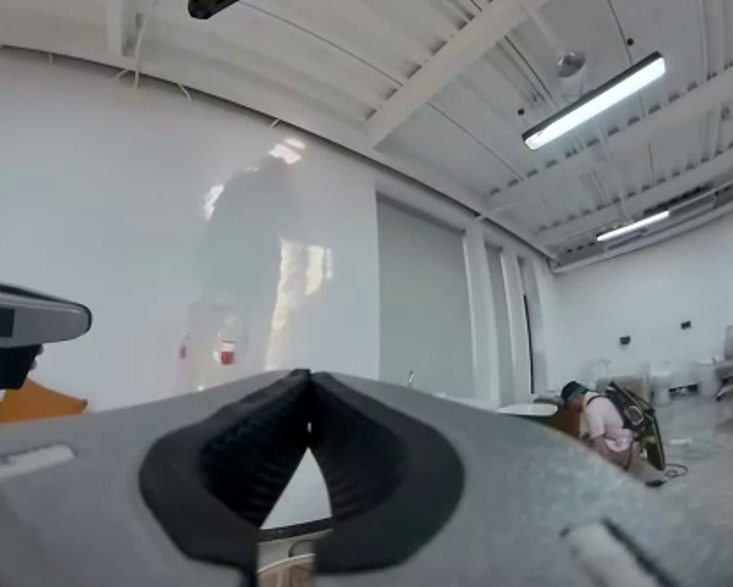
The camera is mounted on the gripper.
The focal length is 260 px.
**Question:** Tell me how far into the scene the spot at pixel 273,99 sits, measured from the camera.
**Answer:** 144 centimetres

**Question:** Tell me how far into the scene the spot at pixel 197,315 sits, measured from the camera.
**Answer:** 97 centimetres

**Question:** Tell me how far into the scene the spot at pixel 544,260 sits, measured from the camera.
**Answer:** 451 centimetres

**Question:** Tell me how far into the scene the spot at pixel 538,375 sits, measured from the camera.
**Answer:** 383 centimetres

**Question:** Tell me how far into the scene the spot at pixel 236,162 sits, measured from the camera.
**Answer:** 140 centimetres

